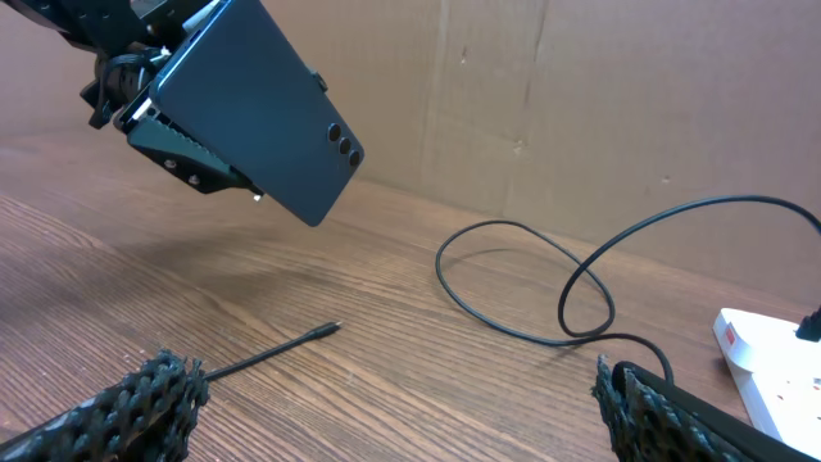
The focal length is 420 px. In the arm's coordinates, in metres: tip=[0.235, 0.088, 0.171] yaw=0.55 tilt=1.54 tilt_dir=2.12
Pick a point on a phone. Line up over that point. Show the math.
Phone: at (237, 91)
Where the gripper would land: below the image
Offset right in the image ≈ -0.097 m
Offset up in the image ≈ 0.165 m
Image right, in the arm's axes = (cos(yaw), sin(yaw)) = (cos(0.55), sin(0.55)) = (0.853, 0.523)
Image up, in the arm's axes = (-sin(yaw), cos(yaw)) = (-0.523, 0.853)
Move = offset right * image right + offset up * image up = -0.097 * (0.853, 0.523) + 0.165 * (-0.523, 0.853) = (-0.169, 0.090) m
New position = tip + move = (0.235, 0.088) + (-0.169, 0.090) = (0.066, 0.178) m
Distance to move = sqrt((-0.169)^2 + 0.090^2) = 0.191 m
Lined up before moving (within 0.02 m)? 0.191 >= 0.02, so no
